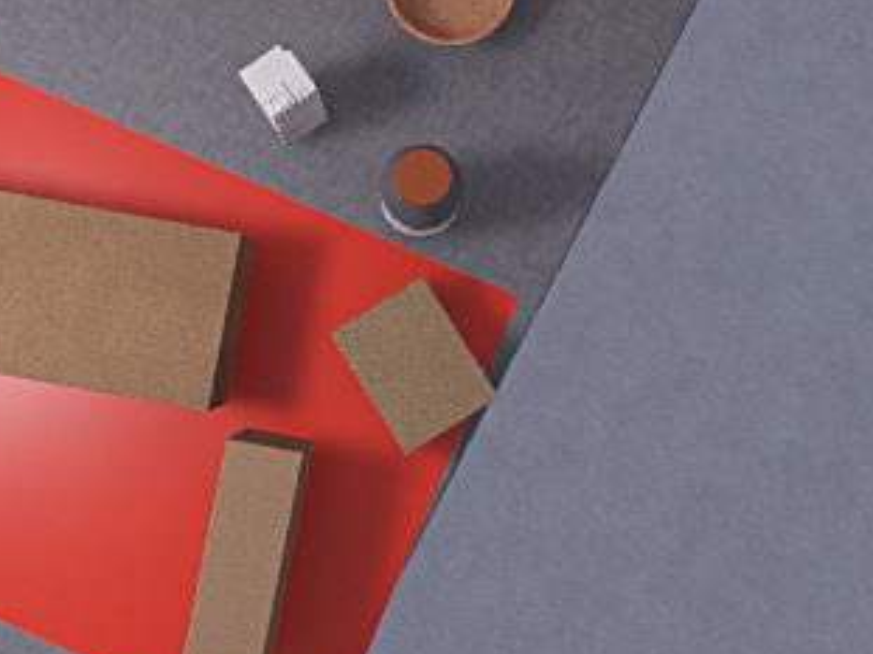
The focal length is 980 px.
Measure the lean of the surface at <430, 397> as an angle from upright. 90°
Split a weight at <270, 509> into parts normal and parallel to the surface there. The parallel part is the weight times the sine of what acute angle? 0°
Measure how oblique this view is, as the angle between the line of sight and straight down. 2°
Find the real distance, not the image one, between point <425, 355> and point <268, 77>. 18.6 centimetres
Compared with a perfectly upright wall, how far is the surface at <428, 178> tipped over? 90°
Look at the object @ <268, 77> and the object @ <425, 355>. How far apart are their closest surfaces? 11.8 centimetres
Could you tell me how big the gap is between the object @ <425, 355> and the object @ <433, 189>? 2.6 centimetres
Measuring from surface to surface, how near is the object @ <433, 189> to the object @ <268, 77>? 5.6 centimetres
